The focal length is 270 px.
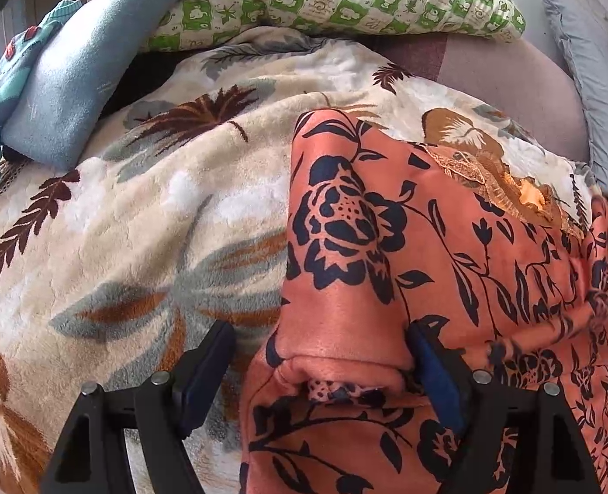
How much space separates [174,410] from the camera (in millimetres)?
61

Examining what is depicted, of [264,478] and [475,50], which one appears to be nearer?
[264,478]

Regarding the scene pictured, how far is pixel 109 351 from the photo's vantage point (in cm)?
10.0

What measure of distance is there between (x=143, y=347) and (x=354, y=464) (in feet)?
0.355

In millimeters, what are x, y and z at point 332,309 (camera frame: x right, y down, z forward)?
(10, 21, 90)

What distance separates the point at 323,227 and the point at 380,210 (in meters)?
0.042

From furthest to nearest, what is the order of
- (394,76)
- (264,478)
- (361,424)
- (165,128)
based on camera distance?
(394,76) → (165,128) → (361,424) → (264,478)

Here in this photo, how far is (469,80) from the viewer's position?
33.0 centimetres

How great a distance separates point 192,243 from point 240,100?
0.467ft

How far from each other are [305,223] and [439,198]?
103mm

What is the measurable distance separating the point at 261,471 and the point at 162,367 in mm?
64

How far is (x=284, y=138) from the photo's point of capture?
19.9 cm

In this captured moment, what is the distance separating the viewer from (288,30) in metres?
0.261

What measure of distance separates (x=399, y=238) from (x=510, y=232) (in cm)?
11.4

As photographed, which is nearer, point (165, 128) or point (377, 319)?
point (377, 319)

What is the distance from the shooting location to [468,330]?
0.116m

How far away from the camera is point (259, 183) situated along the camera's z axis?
0.564ft

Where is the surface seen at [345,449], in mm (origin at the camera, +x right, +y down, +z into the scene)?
(16, 81, 84)

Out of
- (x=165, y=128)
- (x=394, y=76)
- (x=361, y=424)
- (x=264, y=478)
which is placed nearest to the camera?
(x=264, y=478)

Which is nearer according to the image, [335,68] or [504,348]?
[504,348]

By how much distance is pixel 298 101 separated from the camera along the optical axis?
218 mm

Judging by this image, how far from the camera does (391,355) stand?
86 mm

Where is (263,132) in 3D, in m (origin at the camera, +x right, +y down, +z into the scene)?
(-0.032, -0.088, 0.192)
